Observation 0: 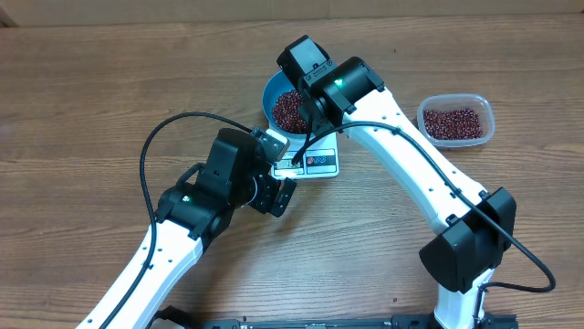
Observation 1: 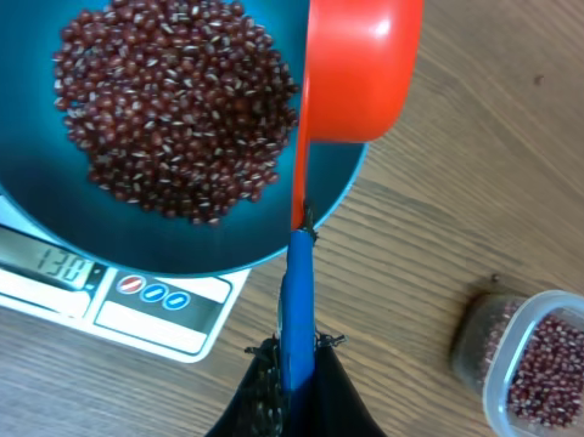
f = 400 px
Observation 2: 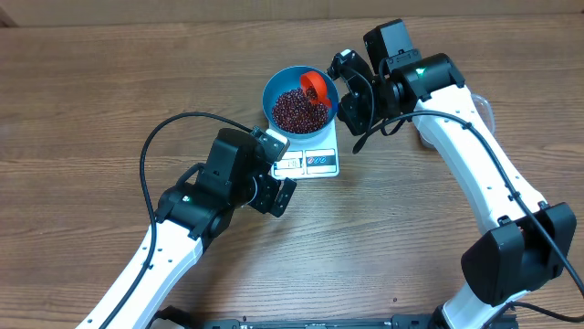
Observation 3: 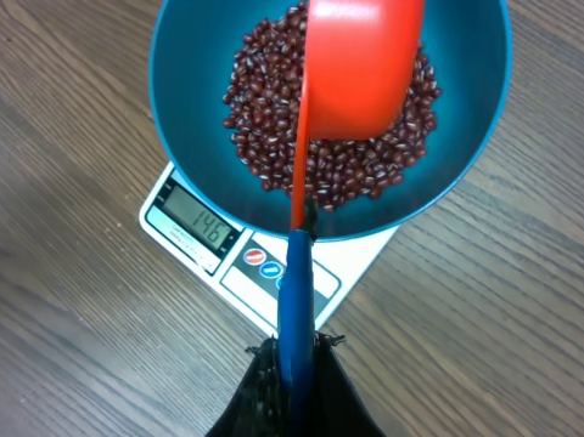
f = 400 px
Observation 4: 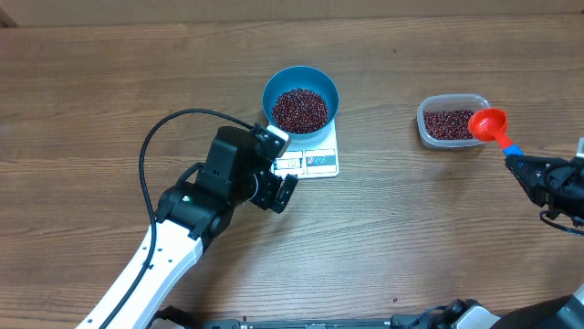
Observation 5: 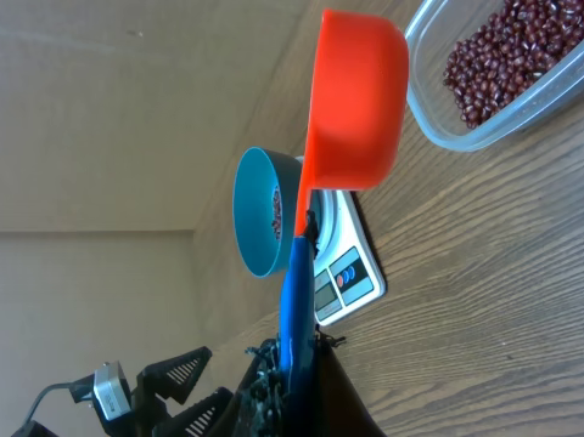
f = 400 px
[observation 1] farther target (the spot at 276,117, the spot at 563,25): the spot at 563,25
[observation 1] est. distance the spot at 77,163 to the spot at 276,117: 4.2 in
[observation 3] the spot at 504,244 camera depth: 9.9 in
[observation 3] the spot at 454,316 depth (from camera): 10.1 in
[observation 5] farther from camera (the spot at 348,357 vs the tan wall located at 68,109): the tan wall located at 68,109
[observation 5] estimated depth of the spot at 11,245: 42.1 in
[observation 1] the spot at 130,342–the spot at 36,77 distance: 6.2 in
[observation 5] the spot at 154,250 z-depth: 48.3 in
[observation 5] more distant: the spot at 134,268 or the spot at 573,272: the spot at 134,268
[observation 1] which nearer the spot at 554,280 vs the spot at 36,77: the spot at 36,77
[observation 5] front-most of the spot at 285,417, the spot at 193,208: the spot at 285,417
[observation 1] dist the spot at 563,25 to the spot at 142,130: 14.7 in
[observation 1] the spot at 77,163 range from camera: 7.8 in
